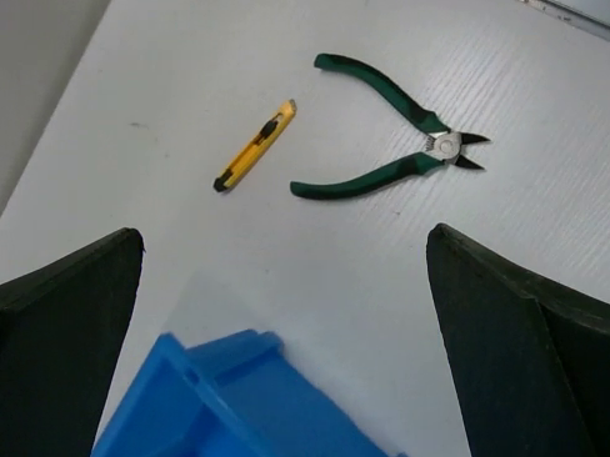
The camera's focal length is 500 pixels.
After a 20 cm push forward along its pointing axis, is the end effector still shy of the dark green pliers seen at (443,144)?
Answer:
No
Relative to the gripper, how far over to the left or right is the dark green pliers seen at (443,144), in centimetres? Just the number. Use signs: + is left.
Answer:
-11.1
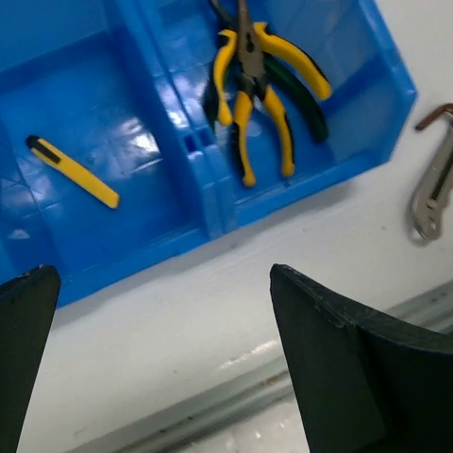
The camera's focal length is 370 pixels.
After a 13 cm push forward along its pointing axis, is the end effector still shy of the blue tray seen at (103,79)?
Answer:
Yes
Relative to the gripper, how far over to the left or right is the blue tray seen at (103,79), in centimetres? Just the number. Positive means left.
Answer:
6.2
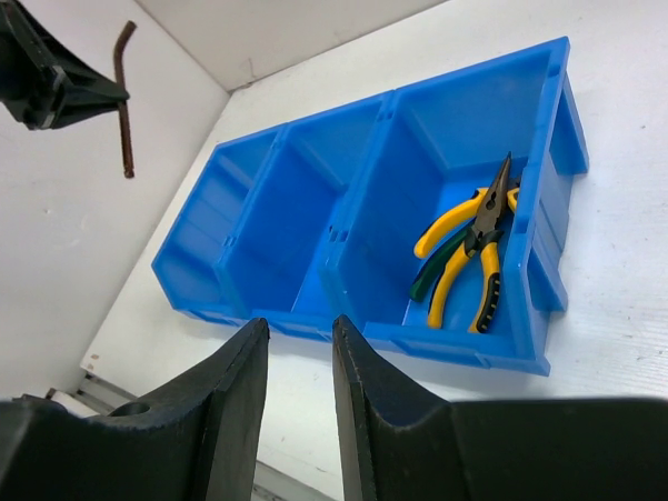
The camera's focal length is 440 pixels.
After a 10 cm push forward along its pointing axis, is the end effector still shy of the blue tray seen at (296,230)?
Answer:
Yes
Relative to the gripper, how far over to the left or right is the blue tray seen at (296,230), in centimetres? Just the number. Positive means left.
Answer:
1.5
